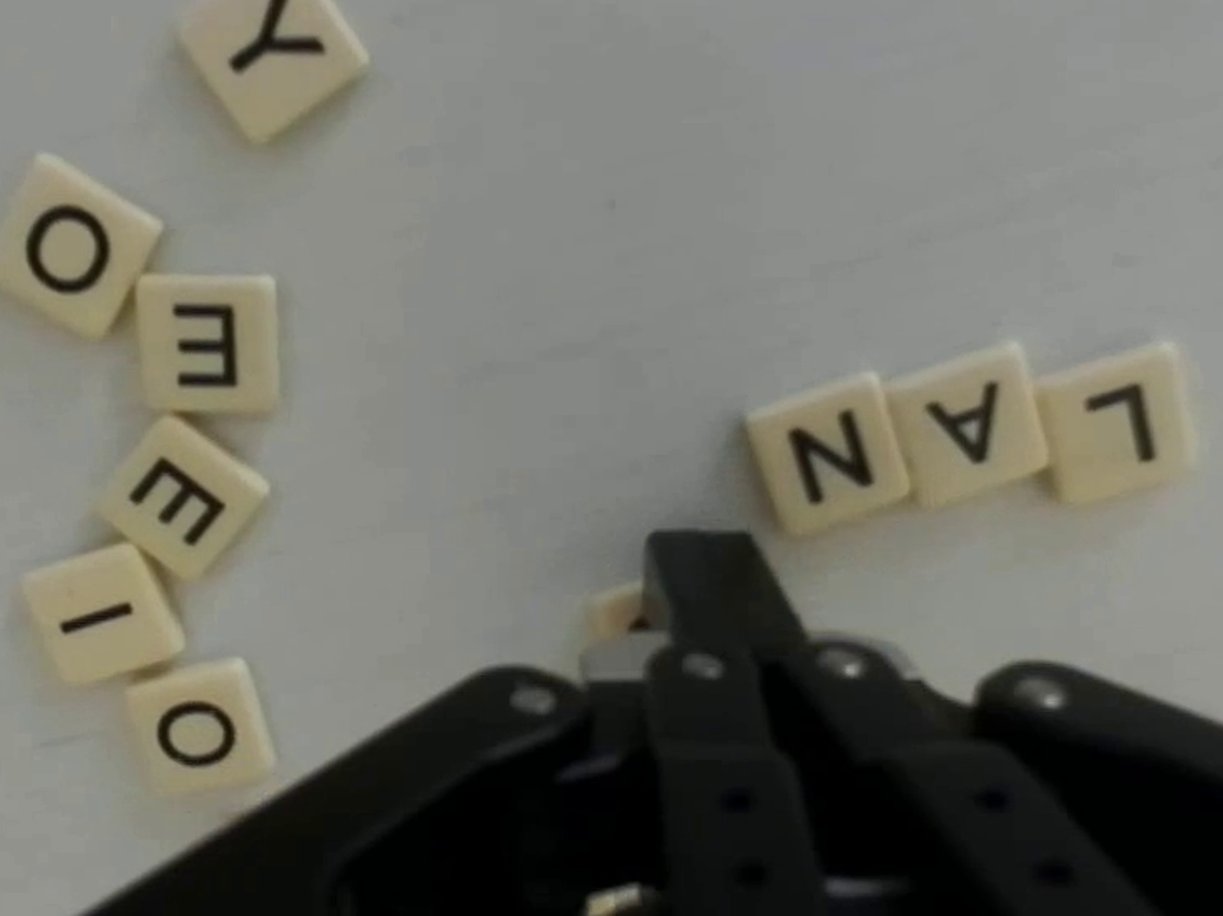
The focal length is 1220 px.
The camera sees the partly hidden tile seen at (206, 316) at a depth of 16.4 centimetres.
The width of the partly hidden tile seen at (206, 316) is 1.9 centimetres.
